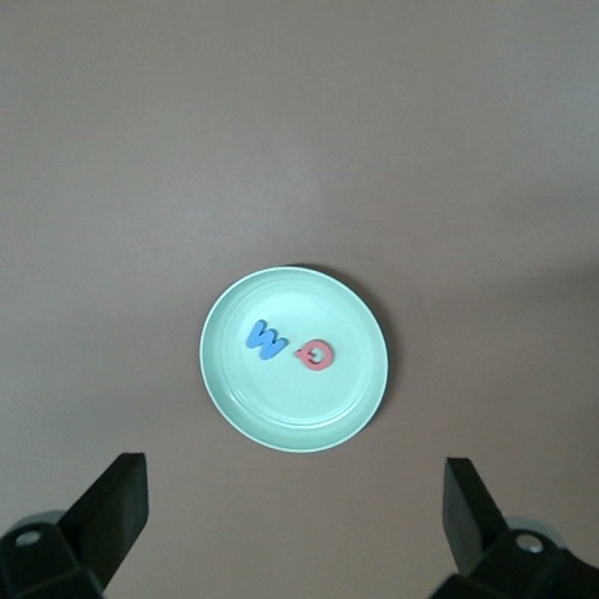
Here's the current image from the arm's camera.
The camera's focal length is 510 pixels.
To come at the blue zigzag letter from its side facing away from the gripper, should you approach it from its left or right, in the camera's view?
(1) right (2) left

(2) left

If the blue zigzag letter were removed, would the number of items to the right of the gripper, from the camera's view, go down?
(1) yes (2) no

(2) no

